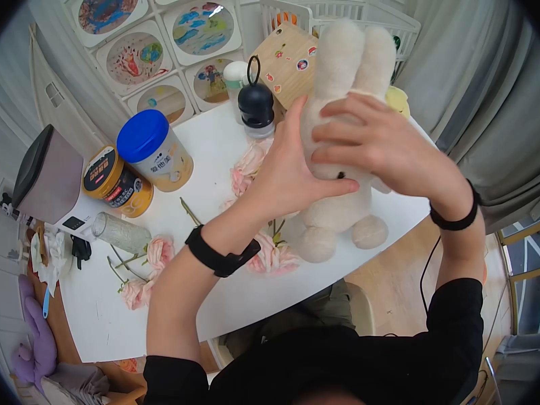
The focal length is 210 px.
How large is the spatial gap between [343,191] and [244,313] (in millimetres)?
308

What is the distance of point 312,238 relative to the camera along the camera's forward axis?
0.315 meters

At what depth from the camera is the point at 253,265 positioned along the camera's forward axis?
355 millimetres

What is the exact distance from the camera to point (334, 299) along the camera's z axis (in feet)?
1.748

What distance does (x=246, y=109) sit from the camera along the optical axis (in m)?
0.409

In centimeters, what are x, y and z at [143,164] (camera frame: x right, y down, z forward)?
(-26.1, -8.0, 36.6)

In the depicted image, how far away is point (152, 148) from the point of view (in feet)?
1.151

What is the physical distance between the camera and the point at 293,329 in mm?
454

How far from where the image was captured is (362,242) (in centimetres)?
33.3

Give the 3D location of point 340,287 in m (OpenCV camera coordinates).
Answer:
(0.213, 0.256, 0.566)

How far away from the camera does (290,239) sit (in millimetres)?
402

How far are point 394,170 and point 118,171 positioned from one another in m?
0.475

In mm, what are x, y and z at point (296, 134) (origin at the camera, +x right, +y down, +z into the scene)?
(30, -78, 227)

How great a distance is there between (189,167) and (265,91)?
10.41 inches

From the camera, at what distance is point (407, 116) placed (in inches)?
15.25

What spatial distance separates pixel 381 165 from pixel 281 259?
25.0cm

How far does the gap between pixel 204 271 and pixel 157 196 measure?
15.19 inches

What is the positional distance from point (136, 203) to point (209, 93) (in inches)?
53.71
